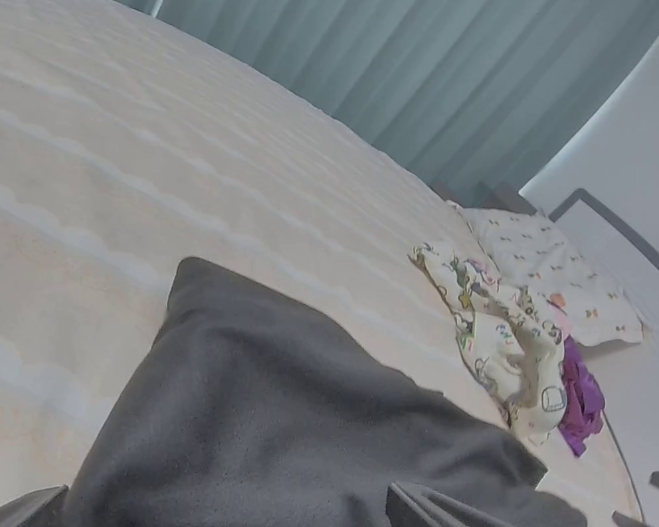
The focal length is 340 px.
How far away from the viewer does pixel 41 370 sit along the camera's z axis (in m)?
0.088

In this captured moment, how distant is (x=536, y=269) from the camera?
1.025 m

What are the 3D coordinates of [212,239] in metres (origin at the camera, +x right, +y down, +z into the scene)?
(-0.073, -0.017, 0.212)

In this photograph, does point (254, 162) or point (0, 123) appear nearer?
point (0, 123)

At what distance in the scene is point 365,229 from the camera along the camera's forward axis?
0.439 meters

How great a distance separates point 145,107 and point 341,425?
0.340 metres

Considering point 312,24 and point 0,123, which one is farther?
point 312,24

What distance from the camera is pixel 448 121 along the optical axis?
1538 millimetres

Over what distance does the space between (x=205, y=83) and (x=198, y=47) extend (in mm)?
436

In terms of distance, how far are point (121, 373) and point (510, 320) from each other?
1.271ft

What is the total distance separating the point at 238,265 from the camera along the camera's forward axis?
21.0cm

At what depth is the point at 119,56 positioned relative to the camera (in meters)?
0.392

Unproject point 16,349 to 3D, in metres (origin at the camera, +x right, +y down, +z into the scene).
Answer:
(-0.108, 0.027, 0.085)

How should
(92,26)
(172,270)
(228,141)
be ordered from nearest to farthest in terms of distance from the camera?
(172,270)
(228,141)
(92,26)

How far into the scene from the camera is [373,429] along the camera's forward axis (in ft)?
0.488

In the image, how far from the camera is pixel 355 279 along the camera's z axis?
30.9 centimetres

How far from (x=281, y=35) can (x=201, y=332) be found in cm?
148.8

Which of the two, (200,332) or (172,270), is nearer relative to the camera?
(200,332)

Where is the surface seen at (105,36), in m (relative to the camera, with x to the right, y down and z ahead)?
(-0.330, -0.394, 0.443)

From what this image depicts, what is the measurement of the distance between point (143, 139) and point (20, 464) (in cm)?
25.9

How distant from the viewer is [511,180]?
1736mm

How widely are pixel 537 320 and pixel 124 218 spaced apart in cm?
45.2

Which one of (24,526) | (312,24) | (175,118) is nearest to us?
(24,526)
